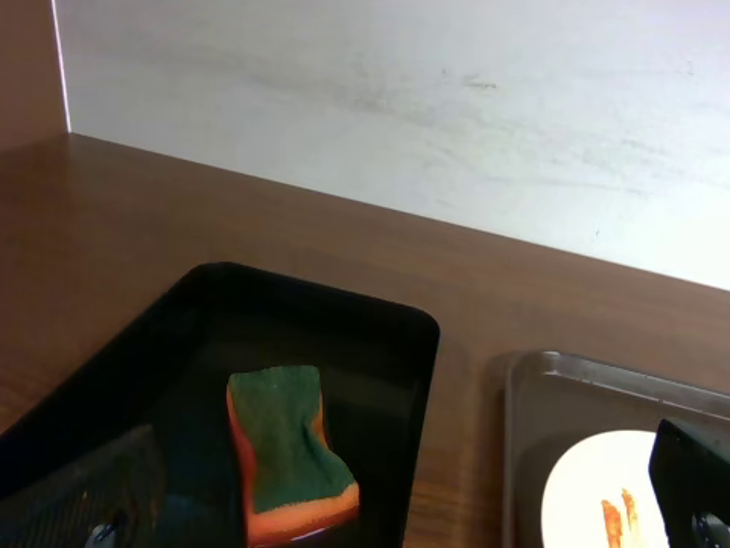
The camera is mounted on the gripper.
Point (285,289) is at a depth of 382 mm.
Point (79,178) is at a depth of 573 mm.
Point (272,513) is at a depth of 247 mm.
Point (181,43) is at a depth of 599 mm.
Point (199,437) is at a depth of 294 mm.
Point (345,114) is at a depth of 591 mm.
